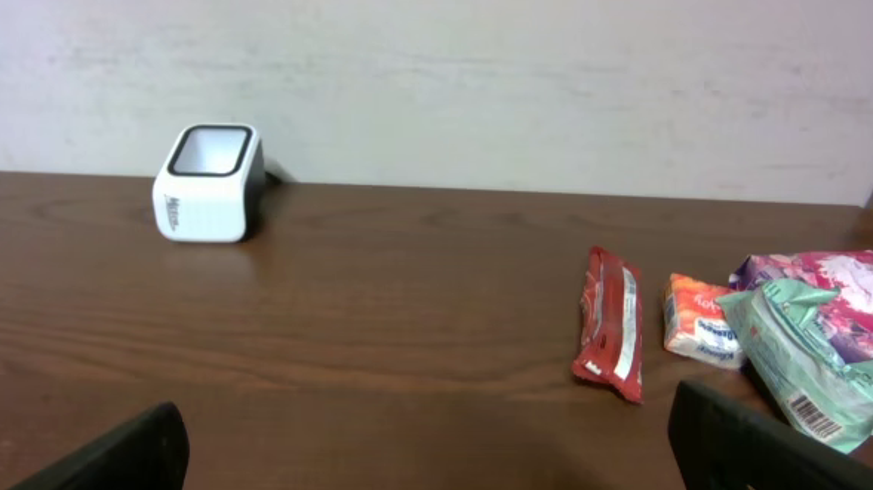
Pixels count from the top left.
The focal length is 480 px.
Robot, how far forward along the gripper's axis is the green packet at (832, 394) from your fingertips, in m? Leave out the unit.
0.145
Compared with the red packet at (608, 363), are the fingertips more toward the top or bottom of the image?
bottom
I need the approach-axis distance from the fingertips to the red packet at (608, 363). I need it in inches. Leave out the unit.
7.6
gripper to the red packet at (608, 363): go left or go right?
right
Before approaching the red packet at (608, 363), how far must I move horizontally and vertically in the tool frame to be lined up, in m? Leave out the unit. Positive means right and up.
[0.128, -0.125]
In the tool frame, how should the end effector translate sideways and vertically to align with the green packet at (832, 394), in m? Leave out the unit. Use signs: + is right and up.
[0.237, -0.111]
